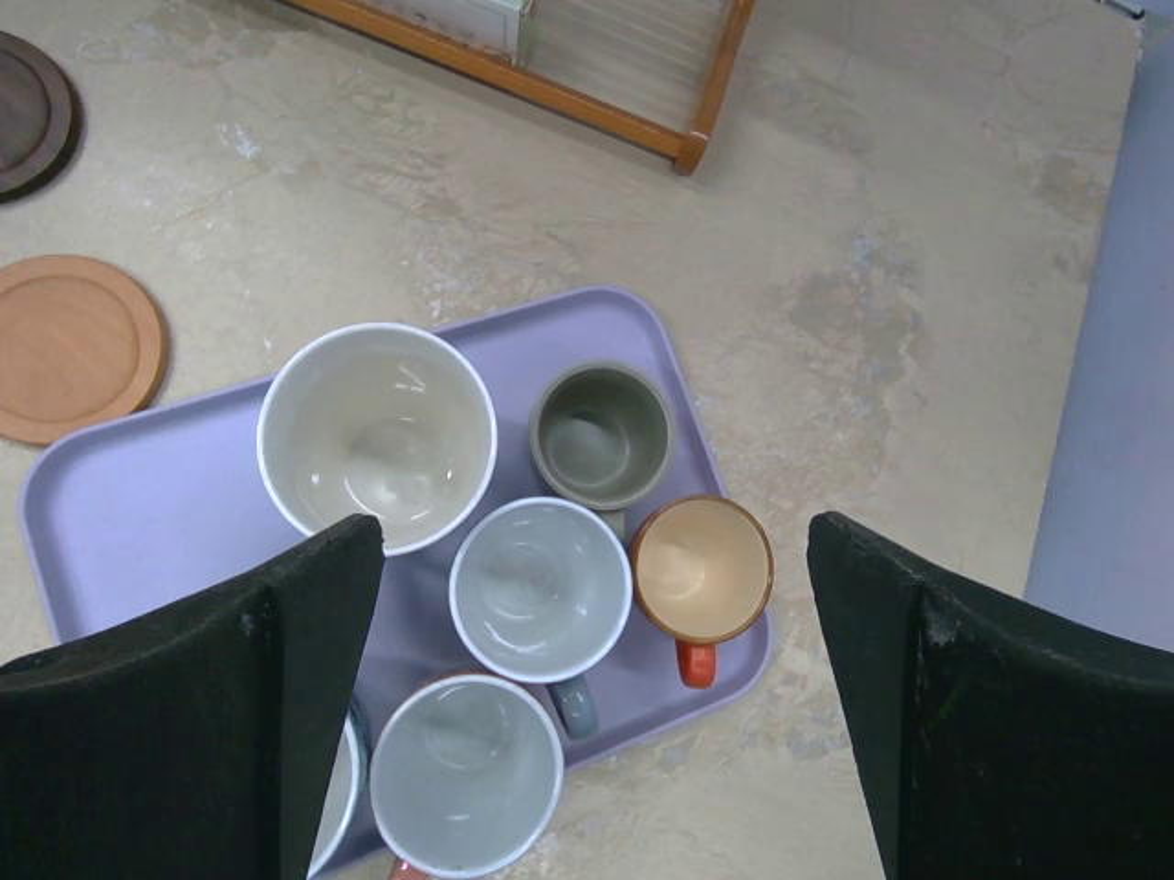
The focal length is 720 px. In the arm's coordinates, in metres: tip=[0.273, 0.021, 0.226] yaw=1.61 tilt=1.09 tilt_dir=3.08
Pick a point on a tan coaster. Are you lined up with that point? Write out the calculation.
Tan coaster: pixel (83, 334)
Where the gripper would land if lowered straight down: (522, 559)
Offset right in the picture ≈ -0.204 m
Offset up in the picture ≈ 0.102 m
Picture right, in the arm's axes = (cos(yaw), sin(yaw)) = (cos(1.61), sin(1.61)) = (-0.039, 0.999)
Picture up, in the arm's axes = (-sin(yaw), cos(yaw)) = (-0.999, -0.039)
Move = offset right × picture right + offset up × picture up = -0.204 × (-0.039, 0.999) + 0.102 × (-0.999, -0.039) = (-0.094, -0.208) m
Goal = tip + move = (0.273, 0.021) + (-0.094, -0.208) = (0.179, -0.187) m
Length of the move = √((-0.094)² + (-0.208)²) = 0.228 m
Lined up (within 0.02 m)? 0.228 ≥ 0.02, so no
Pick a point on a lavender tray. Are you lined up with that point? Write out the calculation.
Lavender tray: pixel (149, 508)
Where the gripper would land if lowered straight down: (522, 559)
Offset right in the picture ≈ -0.170 m
Offset up in the picture ≈ 0.023 m
Picture right, in the arm's axes = (cos(yaw), sin(yaw)) = (cos(1.61), sin(1.61)) = (-0.039, 0.999)
Picture up, in the arm's axes = (-sin(yaw), cos(yaw)) = (-0.999, -0.039)
Move = offset right × picture right + offset up × picture up = -0.170 × (-0.039, 0.999) + 0.023 × (-0.999, -0.039) = (-0.016, -0.171) m
Goal = tip + move = (0.273, 0.021) + (-0.016, -0.171) = (0.257, -0.150) m
Length of the move = √((-0.016)² + (-0.171)²) = 0.172 m
Lined up (within 0.02 m)? 0.172 ≥ 0.02, so no
